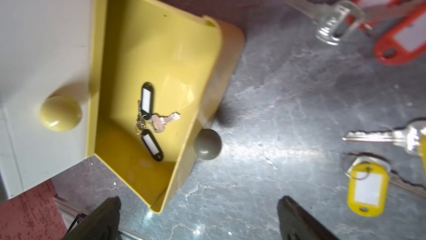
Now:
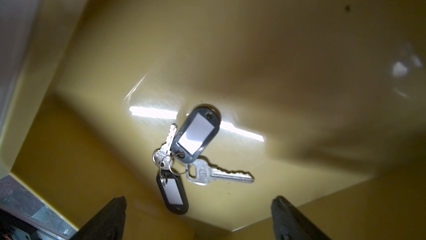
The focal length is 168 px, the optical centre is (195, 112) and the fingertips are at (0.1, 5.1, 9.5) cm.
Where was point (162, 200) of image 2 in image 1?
[149, 153]
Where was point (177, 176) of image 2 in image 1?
[149, 132]
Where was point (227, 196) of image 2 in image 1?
[176, 136]
